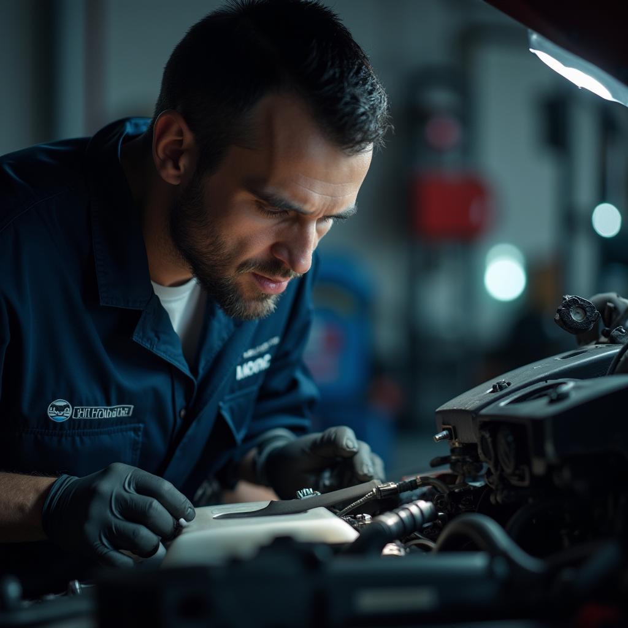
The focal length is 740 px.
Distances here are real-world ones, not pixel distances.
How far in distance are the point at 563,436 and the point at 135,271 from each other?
2.40 feet

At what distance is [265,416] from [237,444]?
0.47 ft

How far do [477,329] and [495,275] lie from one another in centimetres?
118

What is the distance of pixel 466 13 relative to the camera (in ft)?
17.4

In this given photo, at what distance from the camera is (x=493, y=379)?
36.7 inches

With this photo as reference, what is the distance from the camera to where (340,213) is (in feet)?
3.55

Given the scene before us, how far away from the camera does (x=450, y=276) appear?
5184mm

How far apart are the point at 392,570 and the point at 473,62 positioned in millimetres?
5248

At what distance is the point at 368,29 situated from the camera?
4973mm

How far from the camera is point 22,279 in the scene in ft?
3.50

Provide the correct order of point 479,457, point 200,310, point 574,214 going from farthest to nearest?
point 574,214 → point 200,310 → point 479,457

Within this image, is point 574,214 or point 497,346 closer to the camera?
point 574,214

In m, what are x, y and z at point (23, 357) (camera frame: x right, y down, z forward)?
(-0.42, 0.06, 1.07)

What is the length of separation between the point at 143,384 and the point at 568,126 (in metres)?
3.32

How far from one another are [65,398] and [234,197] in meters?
0.39

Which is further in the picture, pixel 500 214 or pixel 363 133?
pixel 500 214

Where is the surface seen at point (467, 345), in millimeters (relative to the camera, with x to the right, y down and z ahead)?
(1004, 206, 4867)

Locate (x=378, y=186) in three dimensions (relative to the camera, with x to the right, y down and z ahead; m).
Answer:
(0.43, -0.85, 4.98)

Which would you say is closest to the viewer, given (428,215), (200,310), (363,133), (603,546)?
(603,546)

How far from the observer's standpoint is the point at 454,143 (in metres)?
4.86

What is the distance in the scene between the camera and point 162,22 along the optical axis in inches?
165

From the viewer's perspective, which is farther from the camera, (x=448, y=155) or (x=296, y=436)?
(x=448, y=155)

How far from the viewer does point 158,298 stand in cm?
116
